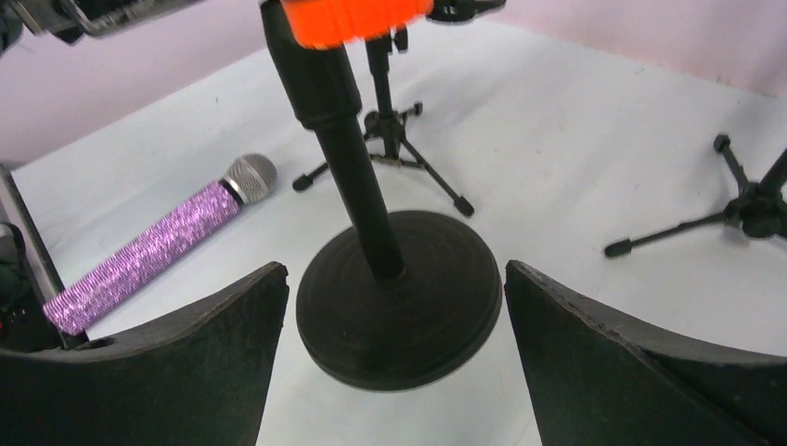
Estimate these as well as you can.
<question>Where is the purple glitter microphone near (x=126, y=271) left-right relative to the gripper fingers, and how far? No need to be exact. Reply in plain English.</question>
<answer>I need to move sideways to line up with the purple glitter microphone, and the move is 0.25m left.</answer>
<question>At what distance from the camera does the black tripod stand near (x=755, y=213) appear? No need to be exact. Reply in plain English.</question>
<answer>The estimated depth of the black tripod stand near (x=755, y=213) from the camera is 0.32m.</answer>
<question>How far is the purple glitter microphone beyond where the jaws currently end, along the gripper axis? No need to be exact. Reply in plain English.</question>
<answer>The approach depth from the fingertips to the purple glitter microphone is about 0.12m.</answer>
